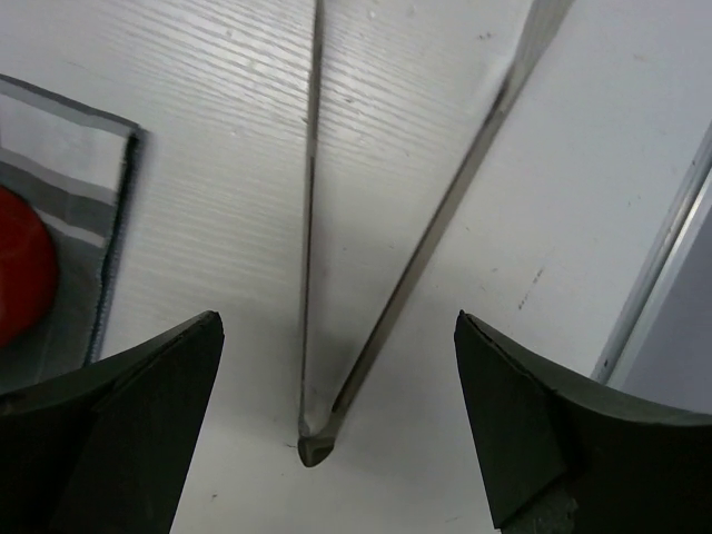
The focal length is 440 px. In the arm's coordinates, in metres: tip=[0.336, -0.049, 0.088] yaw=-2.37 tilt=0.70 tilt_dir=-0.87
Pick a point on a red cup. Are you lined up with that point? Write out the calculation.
Red cup: pixel (28, 256)
Going straight down, the gripper lands at: (335, 278)
Error right in the image ≈ -0.134 m
Error up in the image ≈ 0.016 m
Image right, in the arm's axes = (cos(yaw), sin(yaw)) = (cos(-2.37), sin(-2.37)) = (-0.717, -0.697)
Image up, in the arm's axes = (-sin(yaw), cos(yaw)) = (0.697, -0.717)
Move = error right * image right + error up * image up = -0.134 * (-0.717, -0.697) + 0.016 * (0.697, -0.717) = (0.107, 0.082) m
Goal = tip + move = (0.336, -0.049) + (0.107, 0.082) = (0.443, 0.033) m
Distance to move = sqrt(0.107^2 + 0.082^2) = 0.135 m
Lined up (within 0.02 m)? 0.135 >= 0.02, so no
